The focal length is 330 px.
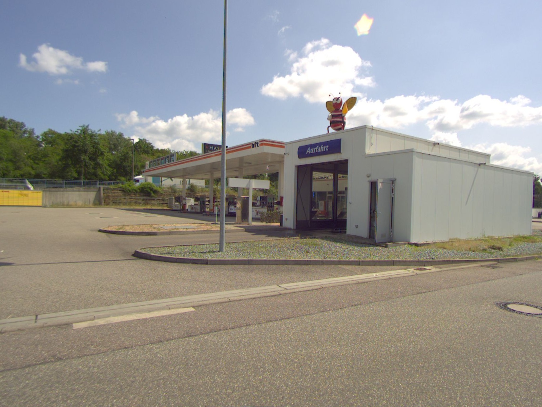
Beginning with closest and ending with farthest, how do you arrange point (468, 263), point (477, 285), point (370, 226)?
point (477, 285)
point (468, 263)
point (370, 226)

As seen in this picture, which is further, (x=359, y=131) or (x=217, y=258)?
(x=359, y=131)

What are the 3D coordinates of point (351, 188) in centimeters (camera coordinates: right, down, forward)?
(338, -63, 1422)

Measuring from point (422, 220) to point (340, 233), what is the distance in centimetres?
306

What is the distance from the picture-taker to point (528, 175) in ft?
61.4

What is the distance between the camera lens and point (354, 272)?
7872 millimetres

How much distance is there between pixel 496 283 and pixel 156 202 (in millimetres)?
51507

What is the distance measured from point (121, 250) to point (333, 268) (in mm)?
5770

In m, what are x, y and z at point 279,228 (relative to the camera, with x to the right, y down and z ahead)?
(0.44, 1.18, 16.53)

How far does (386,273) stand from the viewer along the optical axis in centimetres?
766

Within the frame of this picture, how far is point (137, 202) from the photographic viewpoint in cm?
5072

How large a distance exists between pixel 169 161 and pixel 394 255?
31.2 meters

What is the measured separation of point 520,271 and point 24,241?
13.8 m

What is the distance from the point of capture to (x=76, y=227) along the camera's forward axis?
13761 mm

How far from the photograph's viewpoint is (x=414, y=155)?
40.2 feet

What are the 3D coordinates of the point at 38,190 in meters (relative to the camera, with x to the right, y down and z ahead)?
(-29.83, -1.58, 41.87)

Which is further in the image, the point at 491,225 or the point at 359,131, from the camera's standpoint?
the point at 491,225

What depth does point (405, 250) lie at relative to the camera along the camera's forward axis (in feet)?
33.9

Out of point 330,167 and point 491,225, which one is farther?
point 330,167

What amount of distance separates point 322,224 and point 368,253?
33.1ft

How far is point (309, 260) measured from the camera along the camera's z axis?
342 inches

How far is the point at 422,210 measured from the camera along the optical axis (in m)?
12.7

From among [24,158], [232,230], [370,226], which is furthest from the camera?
[24,158]
